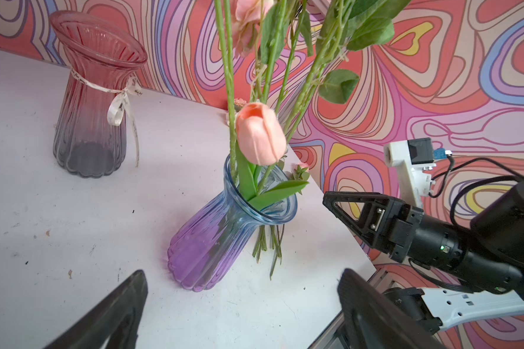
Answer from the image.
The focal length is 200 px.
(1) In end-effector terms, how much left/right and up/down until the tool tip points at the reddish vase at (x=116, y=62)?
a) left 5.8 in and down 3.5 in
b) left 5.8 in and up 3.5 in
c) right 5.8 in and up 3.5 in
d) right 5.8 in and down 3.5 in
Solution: b
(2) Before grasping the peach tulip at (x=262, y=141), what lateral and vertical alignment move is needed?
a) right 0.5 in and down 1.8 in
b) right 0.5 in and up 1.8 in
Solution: b
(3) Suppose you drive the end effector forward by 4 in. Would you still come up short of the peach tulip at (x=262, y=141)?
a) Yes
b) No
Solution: b
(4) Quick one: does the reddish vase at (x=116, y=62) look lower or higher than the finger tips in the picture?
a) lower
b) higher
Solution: b
